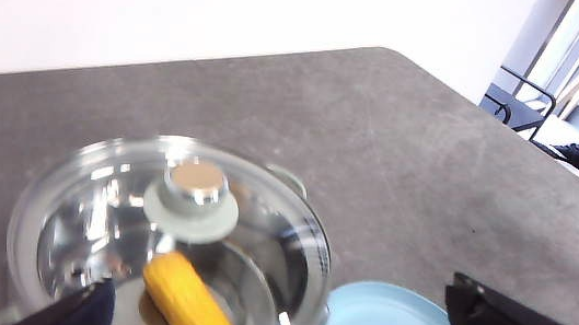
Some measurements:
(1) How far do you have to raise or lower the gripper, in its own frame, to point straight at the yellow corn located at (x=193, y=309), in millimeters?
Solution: down: 164 millimeters
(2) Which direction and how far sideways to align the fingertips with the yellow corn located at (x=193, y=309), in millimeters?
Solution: left: 74 millimeters
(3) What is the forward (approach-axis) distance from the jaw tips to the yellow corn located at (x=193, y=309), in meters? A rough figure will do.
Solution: 0.24 meters
